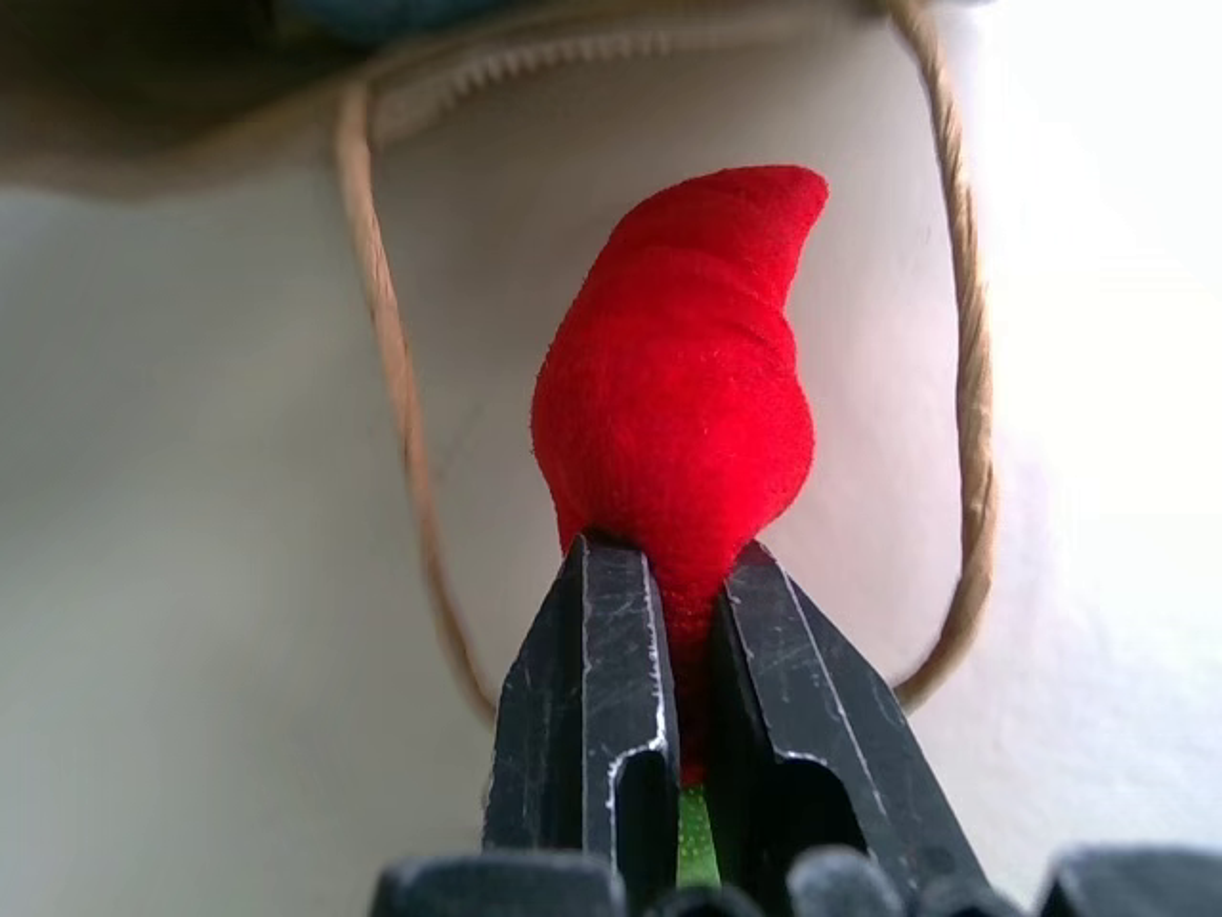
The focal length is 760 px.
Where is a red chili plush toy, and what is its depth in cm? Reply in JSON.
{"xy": [678, 383], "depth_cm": 8.3}
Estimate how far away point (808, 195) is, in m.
0.134
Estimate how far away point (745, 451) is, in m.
0.082
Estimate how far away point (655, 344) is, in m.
0.088
